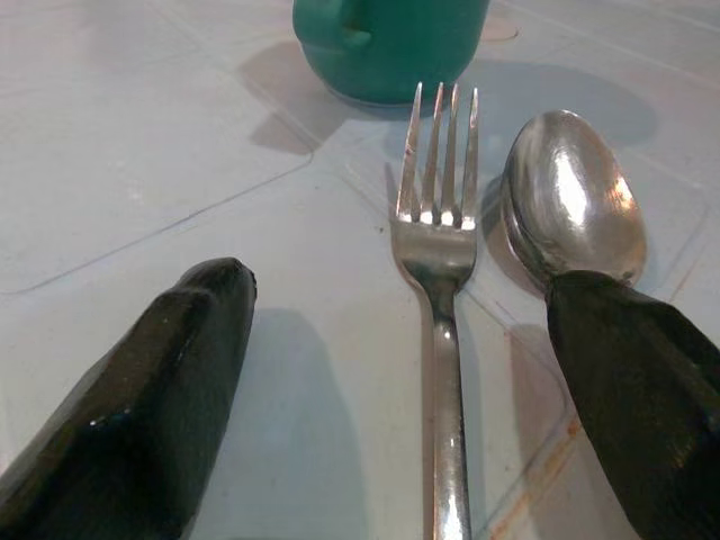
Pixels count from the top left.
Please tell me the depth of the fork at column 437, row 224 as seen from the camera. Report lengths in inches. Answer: 5.1 inches
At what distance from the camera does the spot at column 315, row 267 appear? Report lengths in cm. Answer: 12.1 centimeters
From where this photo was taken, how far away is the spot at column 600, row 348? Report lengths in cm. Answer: 7.9 centimeters
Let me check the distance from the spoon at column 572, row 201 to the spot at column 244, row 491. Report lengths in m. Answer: 0.103 meters
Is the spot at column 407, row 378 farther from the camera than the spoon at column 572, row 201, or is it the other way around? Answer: the spoon at column 572, row 201
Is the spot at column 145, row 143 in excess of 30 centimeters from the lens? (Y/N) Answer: N
